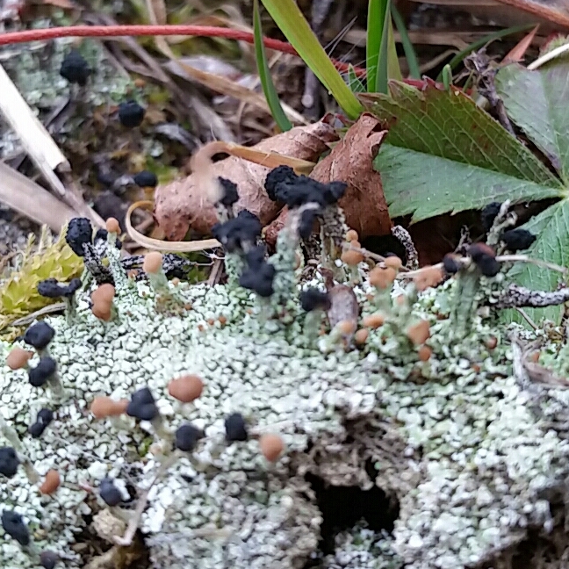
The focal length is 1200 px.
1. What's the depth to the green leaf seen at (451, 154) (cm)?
8.5 centimeters.
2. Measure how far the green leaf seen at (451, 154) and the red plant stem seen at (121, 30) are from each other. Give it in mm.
roughly 30 millimeters
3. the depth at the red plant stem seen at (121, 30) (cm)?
About 9.7 centimeters.
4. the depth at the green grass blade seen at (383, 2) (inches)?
Around 3.3 inches.
